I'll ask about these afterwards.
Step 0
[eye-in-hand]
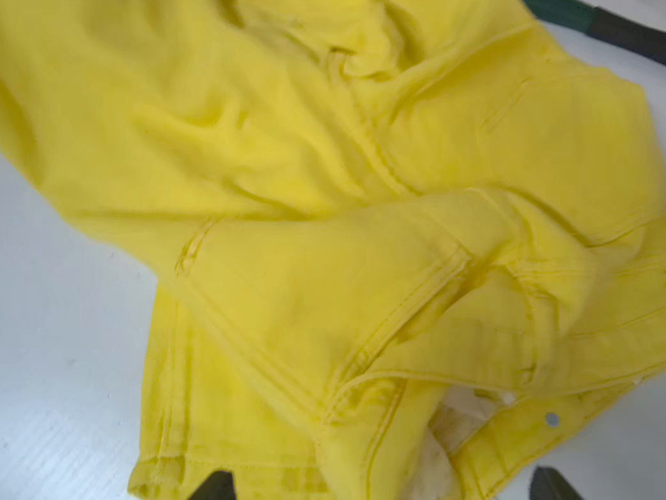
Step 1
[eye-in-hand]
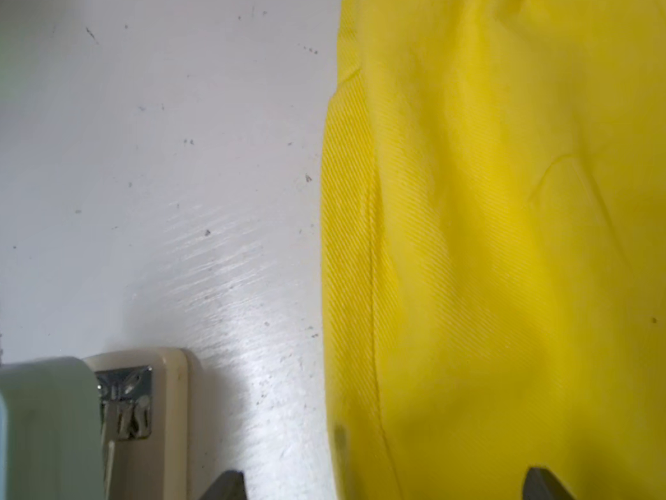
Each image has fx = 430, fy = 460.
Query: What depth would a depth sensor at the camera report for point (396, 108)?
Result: 14.6 centimeters
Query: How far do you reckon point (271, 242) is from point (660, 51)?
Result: 15.7 centimeters
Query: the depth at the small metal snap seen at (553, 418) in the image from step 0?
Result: 24.7 centimeters
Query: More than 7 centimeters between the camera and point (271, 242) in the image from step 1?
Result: yes
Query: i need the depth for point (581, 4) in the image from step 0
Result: 34.7 centimeters
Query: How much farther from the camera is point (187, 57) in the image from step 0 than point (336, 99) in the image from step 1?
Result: 15.7 centimeters
